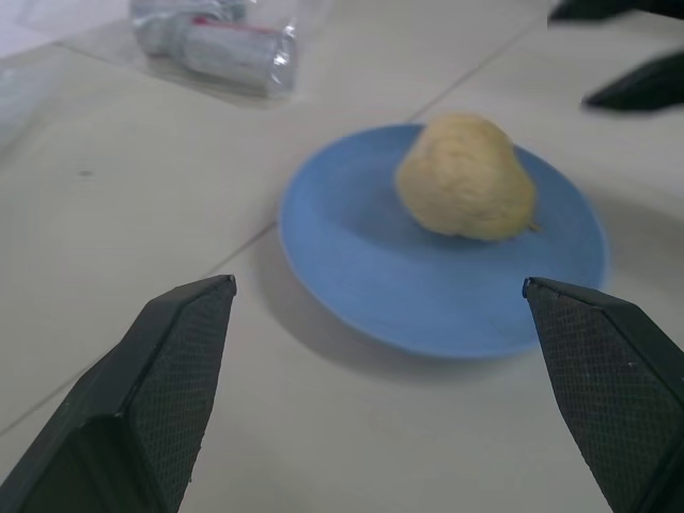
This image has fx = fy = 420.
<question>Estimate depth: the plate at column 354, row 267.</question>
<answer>23.8 cm</answer>
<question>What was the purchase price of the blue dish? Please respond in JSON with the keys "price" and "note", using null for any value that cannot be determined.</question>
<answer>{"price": null, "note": "The price cannot be determined from the photo."}</answer>
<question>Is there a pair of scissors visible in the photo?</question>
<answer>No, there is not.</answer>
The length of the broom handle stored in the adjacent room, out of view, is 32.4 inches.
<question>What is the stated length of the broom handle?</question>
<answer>32.4 inches</answer>
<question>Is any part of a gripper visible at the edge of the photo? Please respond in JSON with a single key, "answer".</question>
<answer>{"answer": "yes"}</answer>
